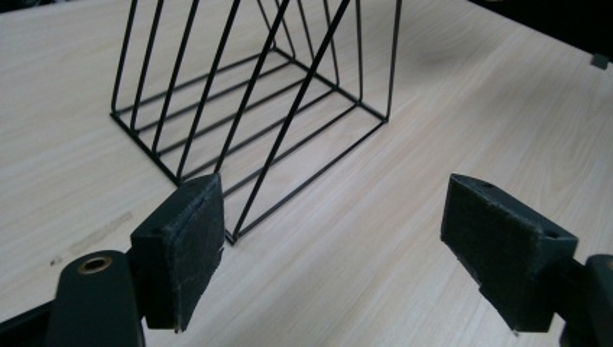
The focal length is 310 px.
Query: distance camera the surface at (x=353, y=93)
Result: 13.2 in
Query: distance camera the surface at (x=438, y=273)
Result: 8.5 in
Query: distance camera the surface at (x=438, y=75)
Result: 15.0 in
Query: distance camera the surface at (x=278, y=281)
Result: 7.8 in
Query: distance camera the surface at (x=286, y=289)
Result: 7.7 in
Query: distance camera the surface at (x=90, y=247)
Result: 7.6 in
